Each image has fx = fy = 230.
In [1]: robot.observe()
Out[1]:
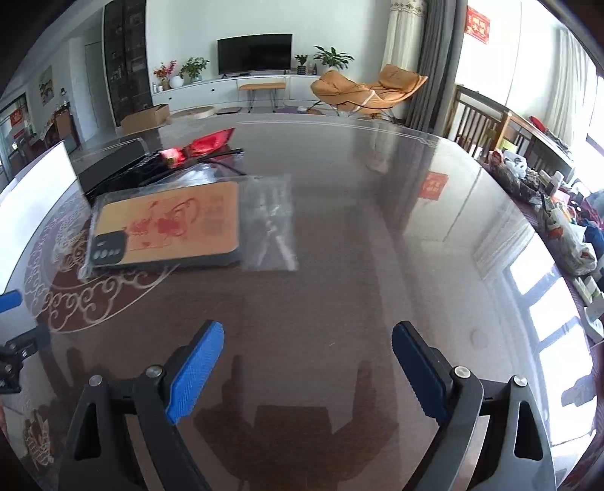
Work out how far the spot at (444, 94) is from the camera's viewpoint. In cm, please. around 151.2 cm
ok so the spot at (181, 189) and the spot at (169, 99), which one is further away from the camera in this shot the spot at (169, 99)
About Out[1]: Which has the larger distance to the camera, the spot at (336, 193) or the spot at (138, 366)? the spot at (336, 193)
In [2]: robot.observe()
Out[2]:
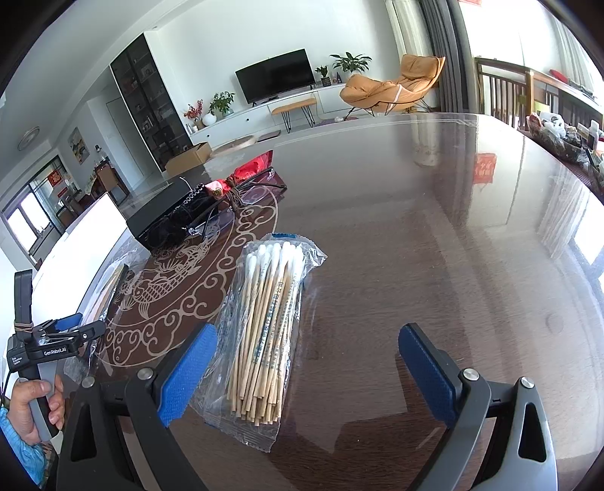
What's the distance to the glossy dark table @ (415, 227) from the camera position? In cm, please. around 17.6 cm
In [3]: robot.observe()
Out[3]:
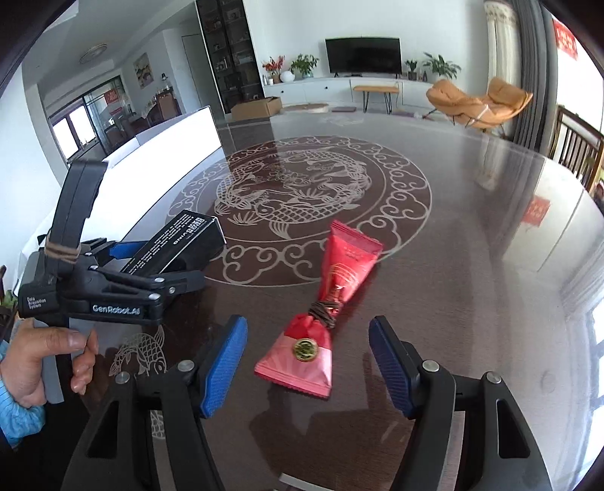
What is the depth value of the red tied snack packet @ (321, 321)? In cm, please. around 12.2 cm
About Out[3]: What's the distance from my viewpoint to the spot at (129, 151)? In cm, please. around 42.9 cm
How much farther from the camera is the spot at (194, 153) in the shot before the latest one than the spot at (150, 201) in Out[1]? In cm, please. 218.0 cm
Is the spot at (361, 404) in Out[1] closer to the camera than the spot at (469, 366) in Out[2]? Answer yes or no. no
